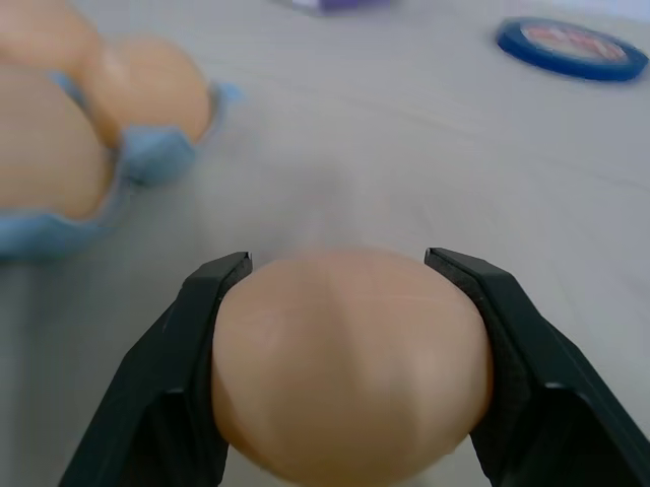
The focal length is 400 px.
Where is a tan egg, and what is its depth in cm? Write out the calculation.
Location: (352, 357)
Edges: (212, 368), (492, 368)
Apparent size = 492 − 212 = 280 px
Real size ≈ 4.5 cm
Distance from the camera = focal length × real size ÷ apparent size = 400 × 4.5 ÷ 280 = 6.4 cm
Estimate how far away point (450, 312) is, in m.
0.066
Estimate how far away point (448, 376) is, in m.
0.060
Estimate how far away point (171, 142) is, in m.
0.139
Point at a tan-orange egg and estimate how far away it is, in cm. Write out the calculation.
Location: (140, 81)
Edges: (86, 94), (207, 86)
Apparent size = √((207 − 86)² + (94 − 86)²) = 121 px
Real size ≈ 4.3 cm
Distance from the camera = focal length × real size ÷ apparent size = 400 × 4.3 ÷ 121 = 14.2 cm
